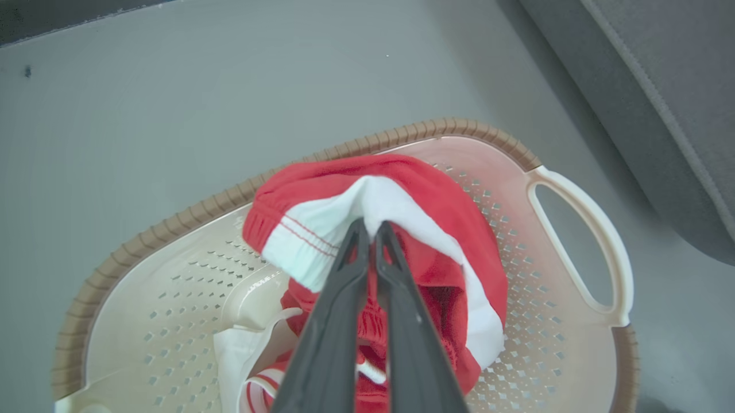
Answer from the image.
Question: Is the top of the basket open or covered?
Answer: Open

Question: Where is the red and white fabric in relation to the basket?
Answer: The red and white fabric is inside the basket.

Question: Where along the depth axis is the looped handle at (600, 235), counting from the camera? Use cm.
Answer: Close to 16.9 cm.

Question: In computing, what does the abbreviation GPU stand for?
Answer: Graphics processing unit

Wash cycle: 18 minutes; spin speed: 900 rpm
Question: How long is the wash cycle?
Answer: The wash cycle is 18 minutes long.

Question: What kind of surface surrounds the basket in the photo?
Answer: A plain grey floor

